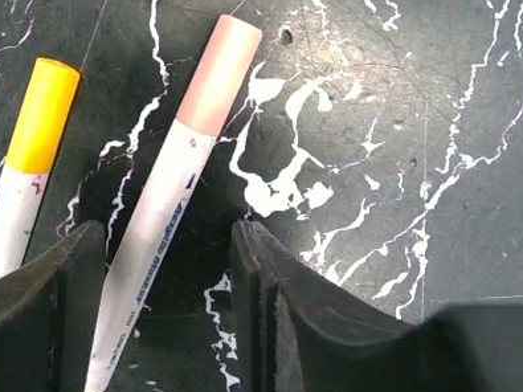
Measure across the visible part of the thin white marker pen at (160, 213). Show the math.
Actual size ~ 1.3 cm
Edges: (136, 202), (177, 221)
Apparent size = sqrt((177 - 136)**2 + (221 - 202)**2) = 45 px
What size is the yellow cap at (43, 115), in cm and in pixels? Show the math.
Actual size ~ 3.1 cm
Edges: (25, 173), (60, 62)
Apparent size = sqrt((60 - 25)**2 + (173 - 62)**2) = 116 px
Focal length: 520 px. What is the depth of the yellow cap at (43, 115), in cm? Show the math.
Depth = focal length * actual size / apparent size = 520 * 3.1 / 116 = 13.9 cm
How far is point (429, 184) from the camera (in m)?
0.147
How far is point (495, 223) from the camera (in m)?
0.148
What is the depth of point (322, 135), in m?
0.145
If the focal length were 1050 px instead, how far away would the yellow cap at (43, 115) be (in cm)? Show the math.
Depth = focal length * actual size / apparent size = 1050 * 3.1 / 116 = 28.1 cm
